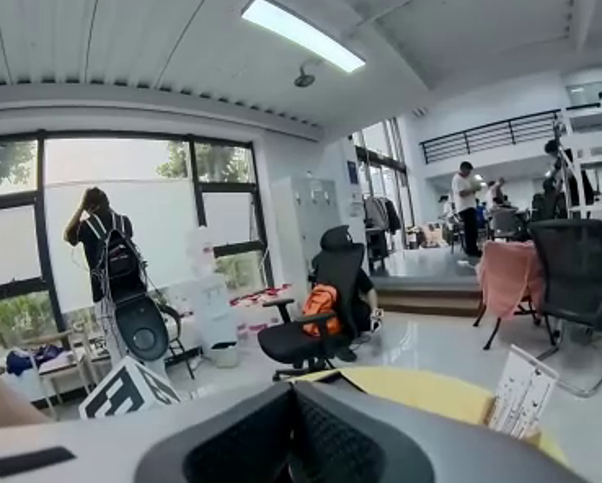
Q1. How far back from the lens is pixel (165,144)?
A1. It's 2.71 m away.

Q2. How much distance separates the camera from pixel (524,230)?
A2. 2.87 m from the camera.

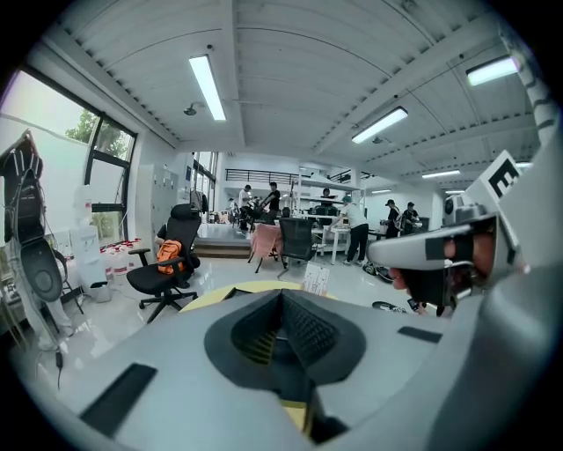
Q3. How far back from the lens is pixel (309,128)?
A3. It's 2.45 m away.

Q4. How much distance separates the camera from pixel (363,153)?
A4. 3.19 m from the camera.

